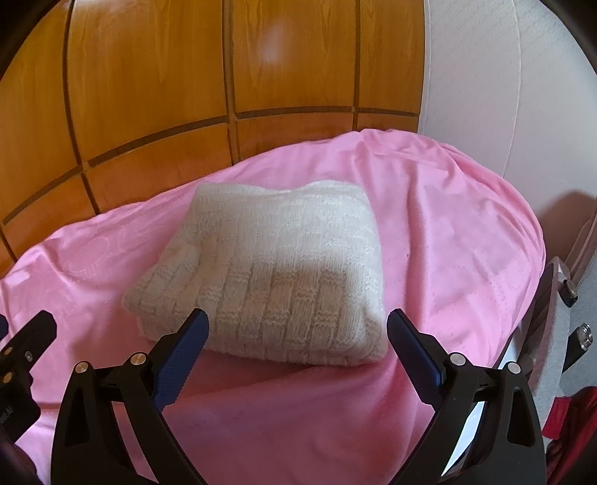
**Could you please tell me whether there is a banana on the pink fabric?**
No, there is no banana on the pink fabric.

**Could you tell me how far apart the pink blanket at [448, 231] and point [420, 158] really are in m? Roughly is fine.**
approx. 0.33 m

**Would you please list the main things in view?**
I can see a folded cream knitted item, pink fabric, wooden panelling, a pale padded surface and black gripper parts.

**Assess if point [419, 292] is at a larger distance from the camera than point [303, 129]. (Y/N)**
N

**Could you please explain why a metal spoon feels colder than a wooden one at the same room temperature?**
Metal conducts heat away from your hand faster than wood does.

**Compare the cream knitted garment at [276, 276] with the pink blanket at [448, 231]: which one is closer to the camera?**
the cream knitted garment

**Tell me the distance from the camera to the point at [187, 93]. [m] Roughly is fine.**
approx. 0.38 m

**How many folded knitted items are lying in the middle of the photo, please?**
Just one.

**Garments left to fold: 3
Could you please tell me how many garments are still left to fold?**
3 garments.

